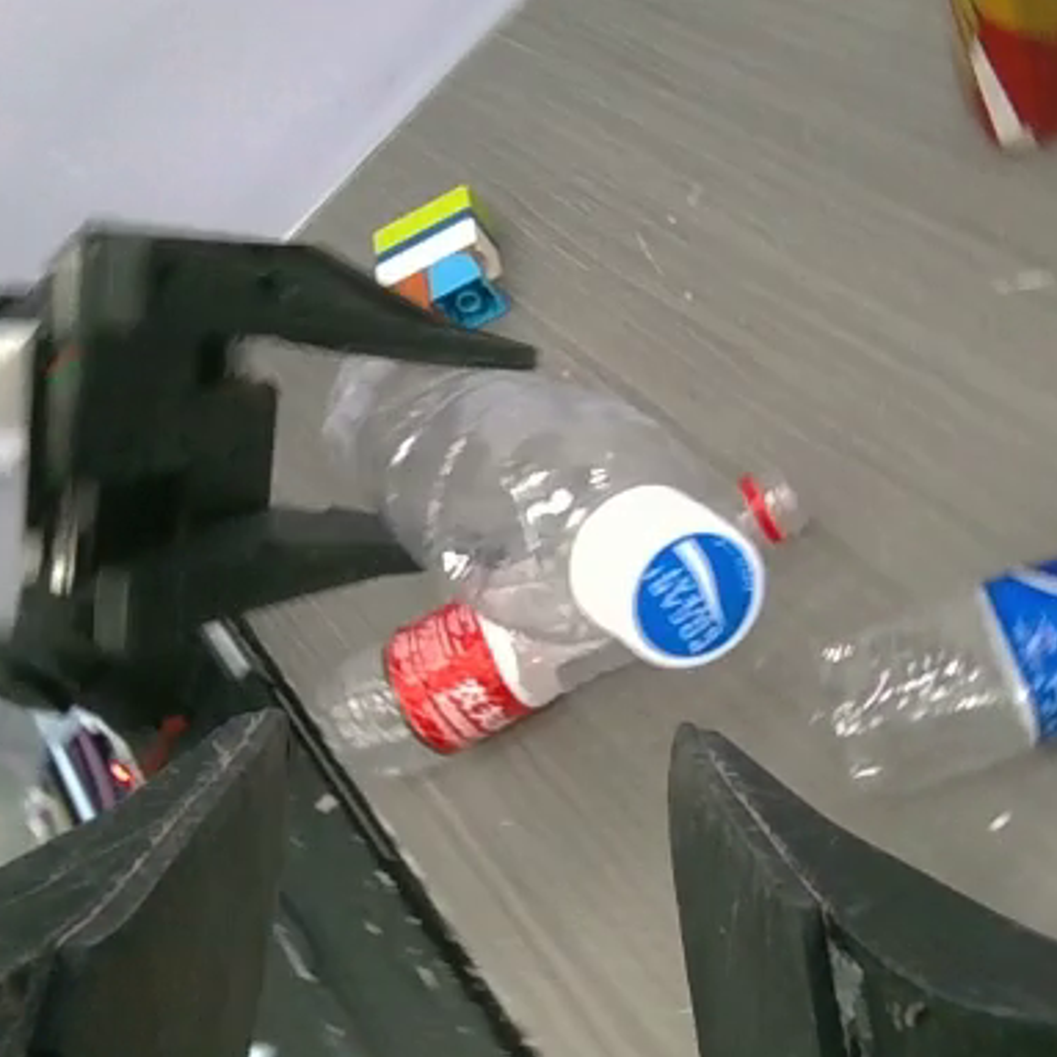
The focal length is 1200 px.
### What's the camera's distance to the red label at 459,702? Tell me briefly.
Its depth is about 19.9 inches.

### open gripper how much for the red label at 459,702? Tell me briefly.
Close to 1.8 inches.

### Wider than 3 inches? I mean the white cap. Answer yes or no.
no

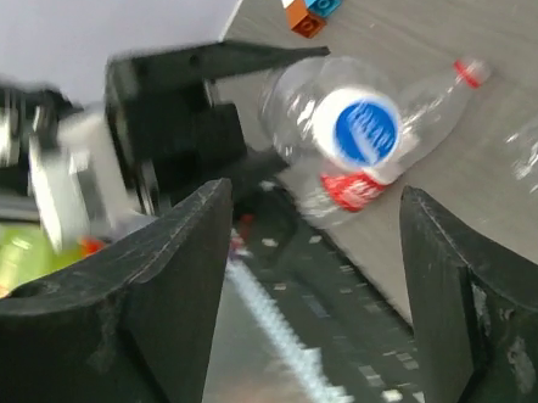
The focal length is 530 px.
### What's the camera's distance to the red label at 353,190? Tell me briefly.
Its depth is about 19.7 inches.

### open gripper how much for the white bottle cap at 357,123? Tell me briefly.
Close to 1.3 inches.

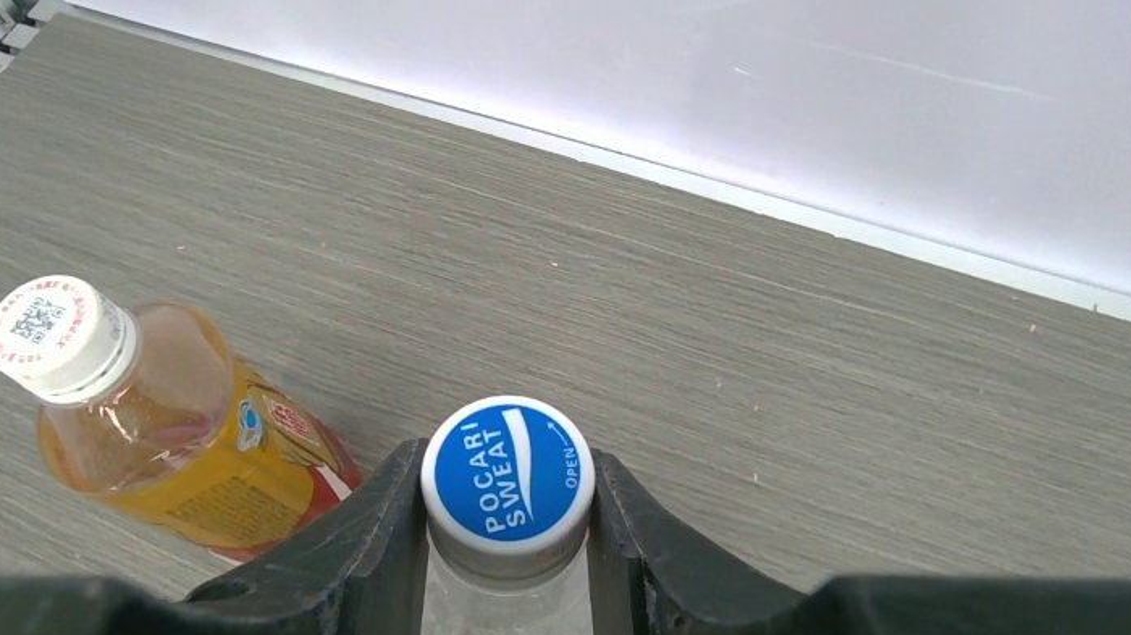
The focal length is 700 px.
### What's the camera's distance to the orange tea bottle? Tell me briefly.
Its depth is about 7.9 inches.

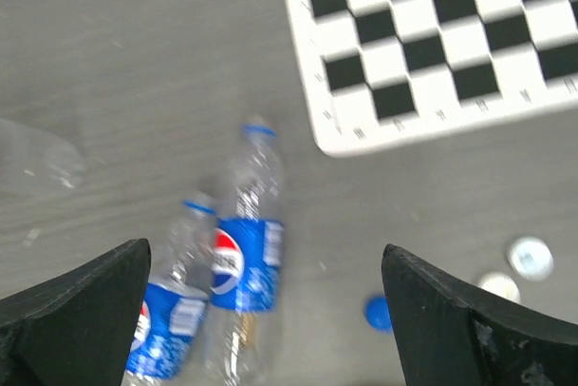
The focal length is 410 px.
### What's the camera's distance to the blue cap at 376,313? Tell me briefly.
Its depth is about 14.3 inches.

